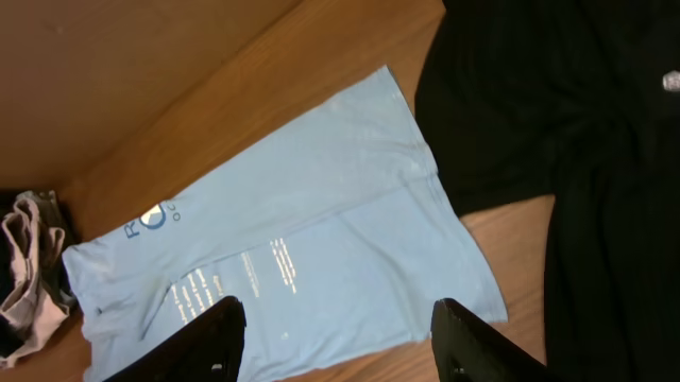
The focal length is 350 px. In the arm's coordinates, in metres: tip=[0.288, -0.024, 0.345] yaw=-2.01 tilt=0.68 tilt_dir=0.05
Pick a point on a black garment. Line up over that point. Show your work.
Black garment: at (548, 111)
Going straight down, the gripper lands at: (440, 260)
Offset right in the image: about 0.129 m
Offset up in the image: about 0.171 m
Image right, in the arm's axes = (cos(yaw), sin(yaw)) = (cos(-2.01), sin(-2.01)) = (-0.425, -0.905)
Image up, in the arm's axes = (-sin(yaw), cos(yaw)) = (0.905, -0.425)
Move = offset right * image right + offset up * image up = 0.129 * (-0.425, -0.905) + 0.171 * (0.905, -0.425) = (0.100, -0.189) m
Target = tip + move = (0.288, -0.024) + (0.100, -0.189) = (0.388, -0.213) m
Distance to move = sqrt(0.100^2 + (-0.189)^2) = 0.214 m
Already lined up (within 0.02 m)? 0.214 >= 0.02, so no
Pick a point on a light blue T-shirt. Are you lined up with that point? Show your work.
Light blue T-shirt: at (315, 231)
Going straight down, the gripper lands at: (440, 260)
Offset right in the image: about -0.173 m
Offset up in the image: about 0.037 m
Image right, in the arm's axes = (cos(yaw), sin(yaw)) = (cos(-2.01), sin(-2.01)) = (-0.425, -0.905)
Image up, in the arm's axes = (-sin(yaw), cos(yaw)) = (0.905, -0.425)
Move = offset right * image right + offset up * image up = -0.173 * (-0.425, -0.905) + 0.037 * (0.905, -0.425) = (0.107, 0.141) m
Target = tip + move = (0.288, -0.024) + (0.107, 0.141) = (0.395, 0.117) m
Distance to move = sqrt(0.107^2 + 0.141^2) = 0.177 m
Lined up (within 0.02 m)? 0.177 >= 0.02, so no
